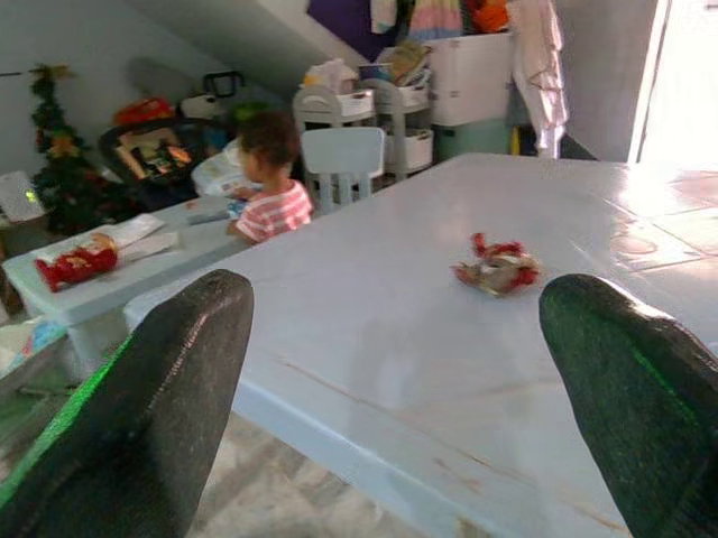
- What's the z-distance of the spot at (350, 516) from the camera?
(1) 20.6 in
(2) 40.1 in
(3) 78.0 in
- (2) 40.1 in
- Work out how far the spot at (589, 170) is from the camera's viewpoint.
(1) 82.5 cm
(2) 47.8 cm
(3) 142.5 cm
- (1) 82.5 cm
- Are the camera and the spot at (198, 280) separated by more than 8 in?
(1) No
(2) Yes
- (1) No
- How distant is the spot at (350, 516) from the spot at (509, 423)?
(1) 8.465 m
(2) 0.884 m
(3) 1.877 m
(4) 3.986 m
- (2) 0.884 m
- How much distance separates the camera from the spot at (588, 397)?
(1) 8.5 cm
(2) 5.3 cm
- (1) 8.5 cm
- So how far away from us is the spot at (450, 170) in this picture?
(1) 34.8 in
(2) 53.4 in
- (1) 34.8 in
